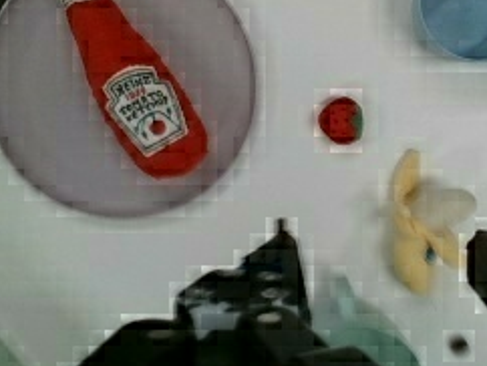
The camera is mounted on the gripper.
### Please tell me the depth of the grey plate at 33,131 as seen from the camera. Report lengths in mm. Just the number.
572

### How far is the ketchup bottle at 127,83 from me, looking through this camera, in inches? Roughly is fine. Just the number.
21

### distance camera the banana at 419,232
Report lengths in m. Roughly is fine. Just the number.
0.58

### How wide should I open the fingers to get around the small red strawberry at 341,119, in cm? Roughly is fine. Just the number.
4

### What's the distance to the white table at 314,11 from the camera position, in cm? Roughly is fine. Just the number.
60

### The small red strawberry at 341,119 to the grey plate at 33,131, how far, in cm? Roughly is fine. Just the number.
29

